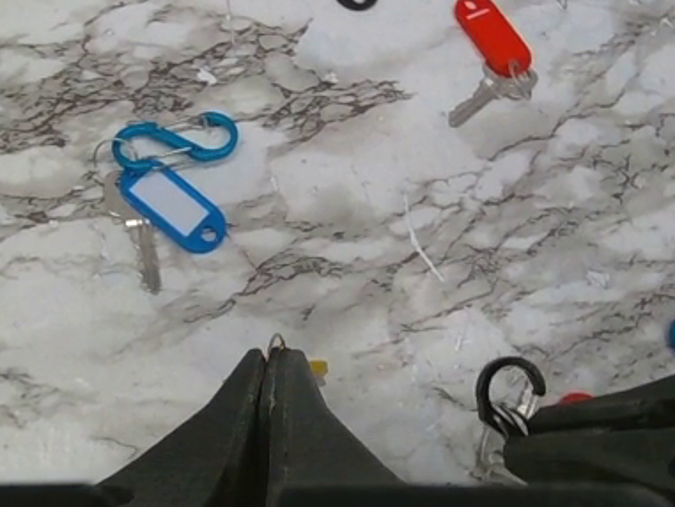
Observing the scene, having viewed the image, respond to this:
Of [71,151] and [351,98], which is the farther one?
[351,98]

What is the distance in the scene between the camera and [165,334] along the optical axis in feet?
0.862

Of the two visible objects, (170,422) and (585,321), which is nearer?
(170,422)

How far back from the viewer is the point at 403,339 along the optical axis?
0.282 meters

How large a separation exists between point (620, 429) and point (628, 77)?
23.5 centimetres

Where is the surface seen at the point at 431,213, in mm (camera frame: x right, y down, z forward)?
(40, -17, 303)

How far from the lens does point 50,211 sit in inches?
10.58

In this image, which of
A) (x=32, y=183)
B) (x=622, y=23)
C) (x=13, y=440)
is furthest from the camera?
(x=622, y=23)

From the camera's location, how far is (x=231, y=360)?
0.868 feet

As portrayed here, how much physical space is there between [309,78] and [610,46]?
6.15 inches

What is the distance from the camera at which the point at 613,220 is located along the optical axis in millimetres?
322

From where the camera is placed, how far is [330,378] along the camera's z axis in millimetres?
271

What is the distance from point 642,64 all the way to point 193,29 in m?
0.220

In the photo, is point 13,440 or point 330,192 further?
point 330,192

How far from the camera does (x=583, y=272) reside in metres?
0.310

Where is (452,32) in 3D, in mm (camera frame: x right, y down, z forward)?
(54, -105, 337)

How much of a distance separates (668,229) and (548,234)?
0.061 metres

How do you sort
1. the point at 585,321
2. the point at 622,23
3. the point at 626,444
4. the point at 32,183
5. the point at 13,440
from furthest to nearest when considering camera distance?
1. the point at 622,23
2. the point at 585,321
3. the point at 32,183
4. the point at 13,440
5. the point at 626,444

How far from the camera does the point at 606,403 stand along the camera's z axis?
0.183m

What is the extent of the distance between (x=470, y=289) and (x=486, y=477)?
0.250 feet

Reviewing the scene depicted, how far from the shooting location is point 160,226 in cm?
27.3

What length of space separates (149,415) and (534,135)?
0.692ft

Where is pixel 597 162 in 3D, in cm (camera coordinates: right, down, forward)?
(12.1, -4.2, 33.0)
